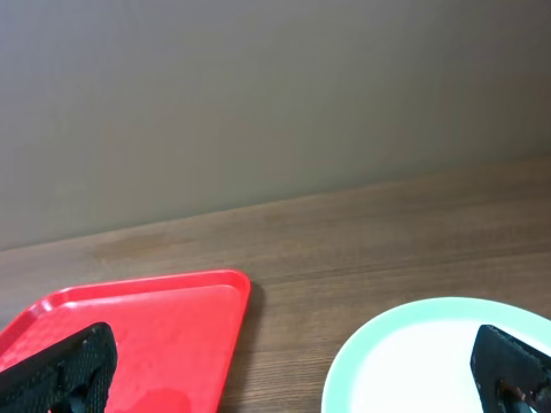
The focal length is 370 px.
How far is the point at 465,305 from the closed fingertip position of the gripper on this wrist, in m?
0.26

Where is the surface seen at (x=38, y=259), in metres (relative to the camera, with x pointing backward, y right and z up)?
(-0.650, -0.402, -0.091)

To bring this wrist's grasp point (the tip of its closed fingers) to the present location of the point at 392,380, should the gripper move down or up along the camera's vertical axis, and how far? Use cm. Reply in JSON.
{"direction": "down", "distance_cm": 9.8}

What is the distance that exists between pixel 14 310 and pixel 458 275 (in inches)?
22.16

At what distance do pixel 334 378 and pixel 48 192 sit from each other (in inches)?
24.30

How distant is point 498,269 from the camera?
1.200ft

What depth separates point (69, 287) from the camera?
0.50 metres

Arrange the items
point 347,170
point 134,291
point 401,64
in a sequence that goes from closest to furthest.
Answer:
point 134,291 < point 401,64 < point 347,170

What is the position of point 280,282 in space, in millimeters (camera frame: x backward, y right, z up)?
(-431, 7, -88)

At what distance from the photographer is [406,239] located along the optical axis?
0.45 meters

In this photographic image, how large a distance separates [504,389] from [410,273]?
0.33 m

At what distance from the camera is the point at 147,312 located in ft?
1.42

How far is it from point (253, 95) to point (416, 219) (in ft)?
1.01

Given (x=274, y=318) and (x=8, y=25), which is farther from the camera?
(x=8, y=25)

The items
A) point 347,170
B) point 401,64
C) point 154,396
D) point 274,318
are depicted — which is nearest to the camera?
point 154,396

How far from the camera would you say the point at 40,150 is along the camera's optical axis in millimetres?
640

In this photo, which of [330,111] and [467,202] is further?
[330,111]

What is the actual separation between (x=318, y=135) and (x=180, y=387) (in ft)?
1.37

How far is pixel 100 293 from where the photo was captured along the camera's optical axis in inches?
19.15

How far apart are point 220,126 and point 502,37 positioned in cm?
44.4

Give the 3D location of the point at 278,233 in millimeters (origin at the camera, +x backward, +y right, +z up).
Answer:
(-539, 5, -39)

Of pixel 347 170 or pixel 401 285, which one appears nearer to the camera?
pixel 401 285

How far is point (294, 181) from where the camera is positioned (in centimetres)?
64.1

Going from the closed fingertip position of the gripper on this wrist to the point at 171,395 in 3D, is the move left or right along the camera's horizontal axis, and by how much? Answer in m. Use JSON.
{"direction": "left", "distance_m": 0.093}

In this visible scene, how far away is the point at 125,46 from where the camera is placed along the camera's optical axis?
561mm

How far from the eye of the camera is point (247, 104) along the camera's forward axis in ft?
1.93

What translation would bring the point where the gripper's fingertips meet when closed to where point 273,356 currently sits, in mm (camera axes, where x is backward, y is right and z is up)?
(-241, -6, -100)
